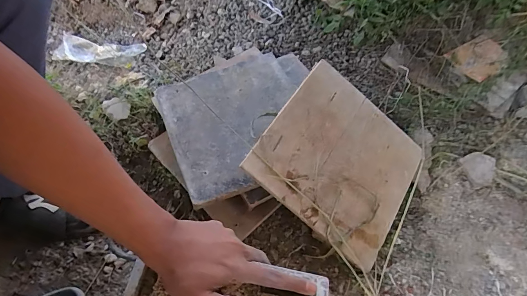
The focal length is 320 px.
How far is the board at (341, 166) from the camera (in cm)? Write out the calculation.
Endpoints: (276, 115), (394, 220)
True size ~ 25.3 cm
Size in pixels = sqrt((394 - 276)**2 + (220 - 115)**2) = 158 px
Distance = focal length * true size / size in pixels = 320 * 25.3 / 158 = 51.2 cm
